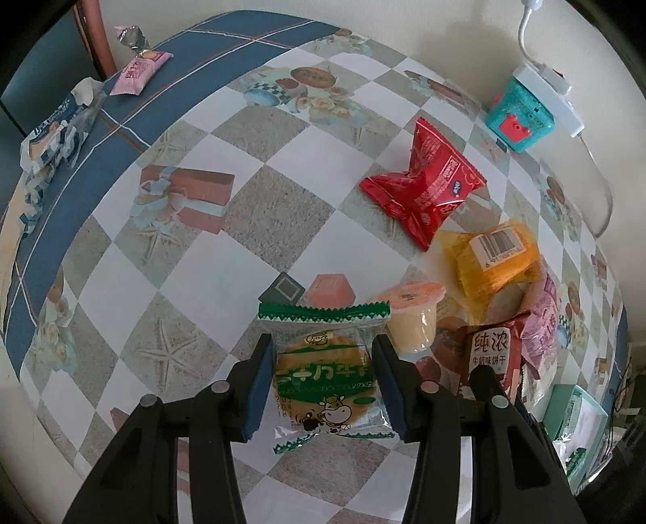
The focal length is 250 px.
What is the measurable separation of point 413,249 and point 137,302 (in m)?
0.209

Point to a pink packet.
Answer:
[139, 73]

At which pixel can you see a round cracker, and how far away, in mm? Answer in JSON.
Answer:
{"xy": [325, 375], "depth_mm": 100}

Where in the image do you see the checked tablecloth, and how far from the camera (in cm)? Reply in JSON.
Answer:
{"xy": [194, 250], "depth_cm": 15.6}

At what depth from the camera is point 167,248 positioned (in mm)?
153

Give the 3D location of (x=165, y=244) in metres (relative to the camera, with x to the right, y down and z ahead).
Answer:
(-0.113, -0.023, 0.154)

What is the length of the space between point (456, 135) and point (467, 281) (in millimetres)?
189

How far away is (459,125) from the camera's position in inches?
9.02

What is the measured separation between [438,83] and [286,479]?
19.00 inches

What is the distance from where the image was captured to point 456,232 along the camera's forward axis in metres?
0.190

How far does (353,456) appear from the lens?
0.459 ft

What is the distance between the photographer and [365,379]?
3.92 inches

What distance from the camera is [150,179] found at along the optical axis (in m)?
0.162

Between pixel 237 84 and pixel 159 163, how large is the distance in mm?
125

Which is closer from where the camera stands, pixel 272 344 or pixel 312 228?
pixel 272 344

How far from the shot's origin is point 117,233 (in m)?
0.149

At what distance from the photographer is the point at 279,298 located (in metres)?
0.157

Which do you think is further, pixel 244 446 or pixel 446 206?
pixel 446 206

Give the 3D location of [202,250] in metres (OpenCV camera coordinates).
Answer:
(-0.082, -0.018, 0.157)

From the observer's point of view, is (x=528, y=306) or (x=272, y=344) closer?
(x=272, y=344)
